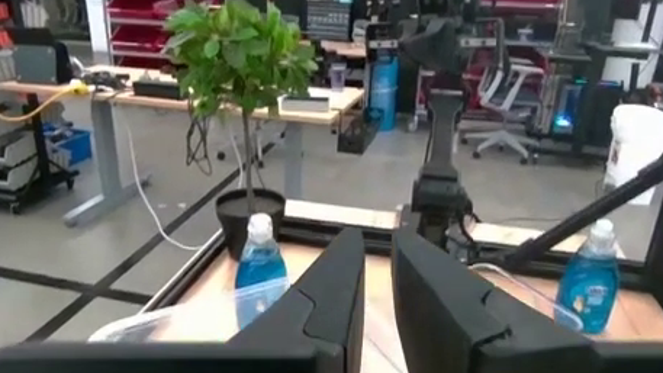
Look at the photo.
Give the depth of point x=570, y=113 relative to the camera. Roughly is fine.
The range from the camera to point x=570, y=113 is 386cm.
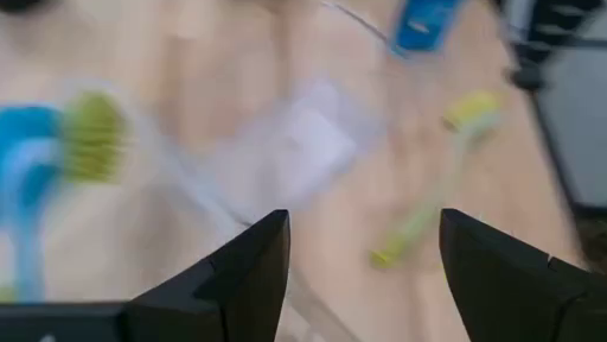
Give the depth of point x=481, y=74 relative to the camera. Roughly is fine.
The range from the camera to point x=481, y=74 is 51cm.
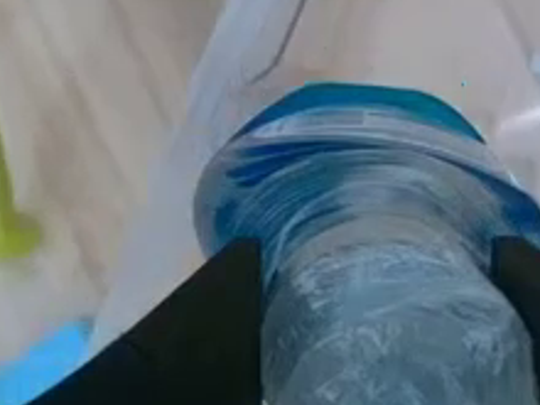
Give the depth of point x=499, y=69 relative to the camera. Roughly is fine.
The range from the camera to point x=499, y=69 is 35cm.
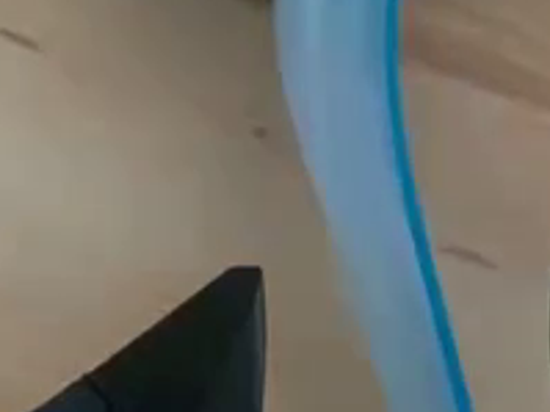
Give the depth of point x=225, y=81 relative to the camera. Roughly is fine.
The range from the camera to point x=225, y=81 is 14cm.
